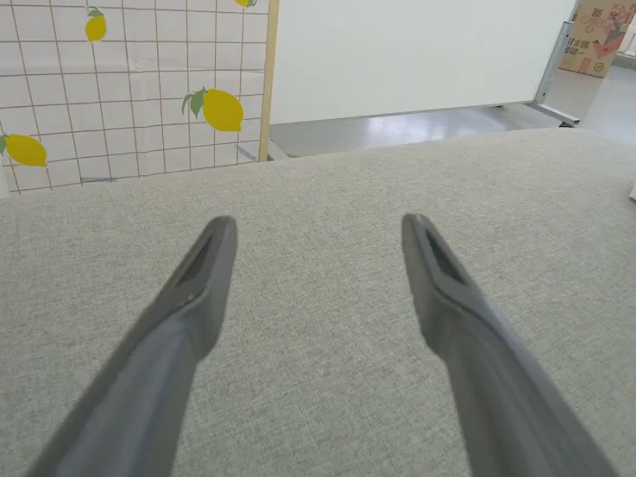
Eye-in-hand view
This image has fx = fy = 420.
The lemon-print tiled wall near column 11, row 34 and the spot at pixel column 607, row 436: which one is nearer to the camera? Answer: the spot at pixel column 607, row 436
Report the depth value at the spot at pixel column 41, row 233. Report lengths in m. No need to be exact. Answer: approximately 0.23 meters
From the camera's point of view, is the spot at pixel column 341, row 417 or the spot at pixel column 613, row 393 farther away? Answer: the spot at pixel column 613, row 393
